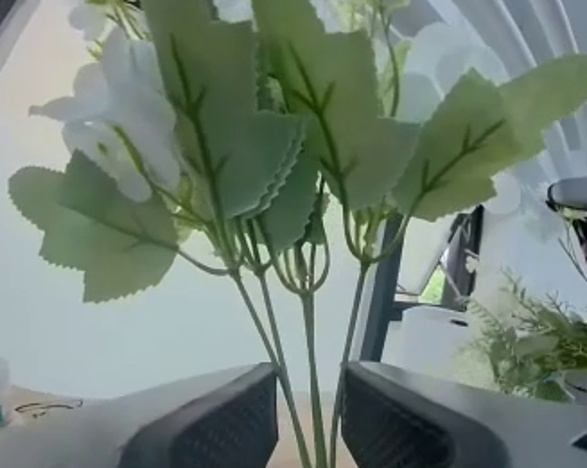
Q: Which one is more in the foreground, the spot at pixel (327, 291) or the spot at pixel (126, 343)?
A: the spot at pixel (126, 343)
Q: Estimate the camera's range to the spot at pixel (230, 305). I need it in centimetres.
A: about 87.0 cm
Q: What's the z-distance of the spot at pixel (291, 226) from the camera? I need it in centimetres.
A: about 10.2 cm
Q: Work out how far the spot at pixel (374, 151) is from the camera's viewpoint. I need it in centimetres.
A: about 9.5 cm
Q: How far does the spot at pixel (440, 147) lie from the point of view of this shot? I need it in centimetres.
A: about 9.6 cm
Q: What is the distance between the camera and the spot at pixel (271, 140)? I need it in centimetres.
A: about 9.0 cm
